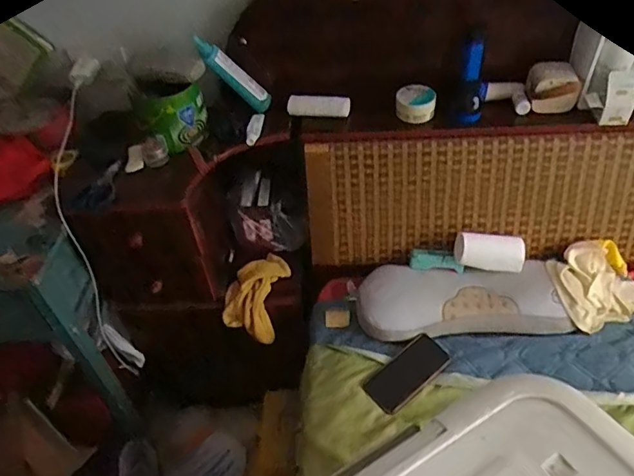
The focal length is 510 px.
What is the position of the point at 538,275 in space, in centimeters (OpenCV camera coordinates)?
(45.4, 7.6, 105.1)

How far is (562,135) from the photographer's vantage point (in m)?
1.009

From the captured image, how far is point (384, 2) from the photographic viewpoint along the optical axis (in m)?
1.067

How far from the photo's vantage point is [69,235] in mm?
938

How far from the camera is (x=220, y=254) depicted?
47.01 inches

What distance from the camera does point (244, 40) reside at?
3.618 feet

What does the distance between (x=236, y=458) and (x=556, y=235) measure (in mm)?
935

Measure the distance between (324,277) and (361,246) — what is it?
0.108 meters

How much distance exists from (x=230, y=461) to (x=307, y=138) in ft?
2.696

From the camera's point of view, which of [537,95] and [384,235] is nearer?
[537,95]

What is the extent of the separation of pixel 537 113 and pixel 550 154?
85mm

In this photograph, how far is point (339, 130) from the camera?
3.550 ft

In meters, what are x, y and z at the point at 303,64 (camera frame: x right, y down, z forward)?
(-0.031, -0.410, 1.213)

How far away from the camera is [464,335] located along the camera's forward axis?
101.0 cm

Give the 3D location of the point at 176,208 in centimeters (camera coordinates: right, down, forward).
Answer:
(-26.8, -5.7, 97.8)

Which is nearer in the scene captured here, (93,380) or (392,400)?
(392,400)

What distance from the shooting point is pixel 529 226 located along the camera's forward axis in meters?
1.090

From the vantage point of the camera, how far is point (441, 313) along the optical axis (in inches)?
40.09

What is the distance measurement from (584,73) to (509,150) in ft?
0.637

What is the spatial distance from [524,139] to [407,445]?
2.301ft
